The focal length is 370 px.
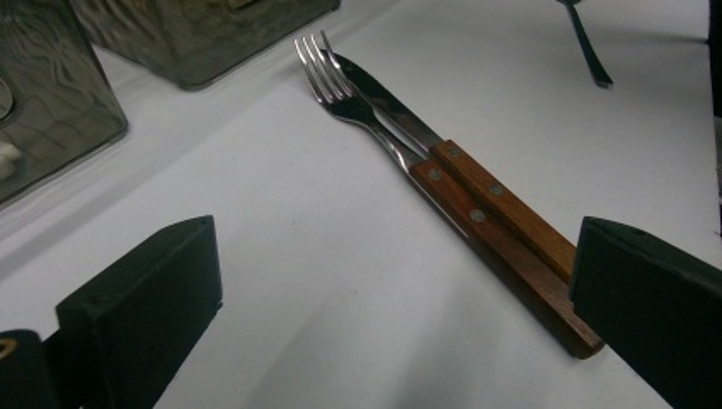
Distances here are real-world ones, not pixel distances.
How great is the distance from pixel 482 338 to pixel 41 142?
187 mm

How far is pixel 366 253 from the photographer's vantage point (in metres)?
0.148

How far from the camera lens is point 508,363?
125mm

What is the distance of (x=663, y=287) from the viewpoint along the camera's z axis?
63 mm

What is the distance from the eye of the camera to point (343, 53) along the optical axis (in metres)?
0.242

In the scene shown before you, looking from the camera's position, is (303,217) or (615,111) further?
(615,111)

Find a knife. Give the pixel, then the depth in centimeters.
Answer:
(498,200), 15.6 centimeters

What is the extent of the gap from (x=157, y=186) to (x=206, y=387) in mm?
90

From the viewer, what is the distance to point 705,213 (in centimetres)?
17.8

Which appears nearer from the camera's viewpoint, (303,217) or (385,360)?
(385,360)

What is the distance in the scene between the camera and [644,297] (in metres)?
0.067

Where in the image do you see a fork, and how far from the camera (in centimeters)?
(358,97), 20.6 centimeters

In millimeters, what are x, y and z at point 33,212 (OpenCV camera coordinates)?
(-132, 3, 147)

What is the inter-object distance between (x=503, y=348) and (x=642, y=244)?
72 mm

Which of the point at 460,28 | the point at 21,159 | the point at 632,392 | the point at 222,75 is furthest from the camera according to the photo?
the point at 460,28

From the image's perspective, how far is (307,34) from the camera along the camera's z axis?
0.827 ft

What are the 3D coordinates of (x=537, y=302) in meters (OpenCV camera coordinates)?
(0.063, 0.035, 0.131)

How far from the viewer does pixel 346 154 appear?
0.183m

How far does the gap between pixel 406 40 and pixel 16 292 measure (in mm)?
250
